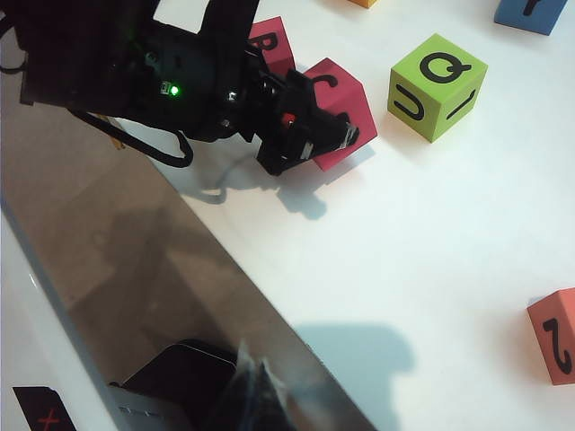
Using only one horizontal arrow key, which one, right or left, walks a crosshair from the blue block at (534, 15) onto the green cube at (436, 83)?
Answer:
left
If the green cube at (436, 83) drifted to the right in the image and the blue block at (534, 15) didn't move, would the two get closer horizontally?
Answer:
yes
